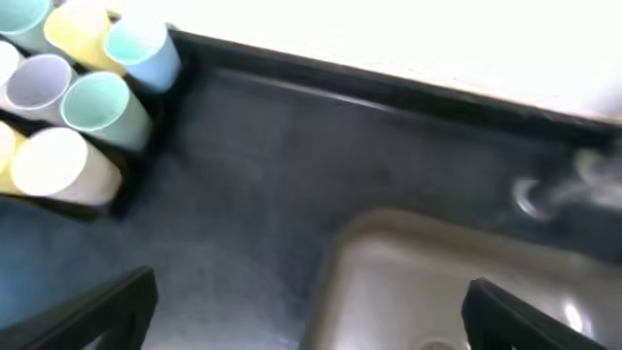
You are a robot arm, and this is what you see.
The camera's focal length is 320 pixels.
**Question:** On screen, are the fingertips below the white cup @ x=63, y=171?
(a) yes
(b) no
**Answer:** (a)

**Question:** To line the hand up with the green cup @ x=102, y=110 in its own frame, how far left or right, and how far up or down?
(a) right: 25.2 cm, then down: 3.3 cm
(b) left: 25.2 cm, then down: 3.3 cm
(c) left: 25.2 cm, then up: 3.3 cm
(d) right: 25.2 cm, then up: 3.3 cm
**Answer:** (b)

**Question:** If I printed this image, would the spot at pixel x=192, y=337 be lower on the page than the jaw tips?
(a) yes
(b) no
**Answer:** (a)

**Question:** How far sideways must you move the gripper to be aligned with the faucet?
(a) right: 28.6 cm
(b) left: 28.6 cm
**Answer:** (a)

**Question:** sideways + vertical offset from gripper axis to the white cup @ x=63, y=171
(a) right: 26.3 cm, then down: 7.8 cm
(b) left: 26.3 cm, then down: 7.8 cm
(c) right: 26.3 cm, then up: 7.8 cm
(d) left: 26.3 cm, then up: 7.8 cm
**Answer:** (b)

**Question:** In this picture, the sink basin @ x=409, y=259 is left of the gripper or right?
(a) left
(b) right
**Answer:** (b)

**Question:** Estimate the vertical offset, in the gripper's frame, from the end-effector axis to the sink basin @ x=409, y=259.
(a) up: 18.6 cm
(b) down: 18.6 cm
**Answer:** (b)

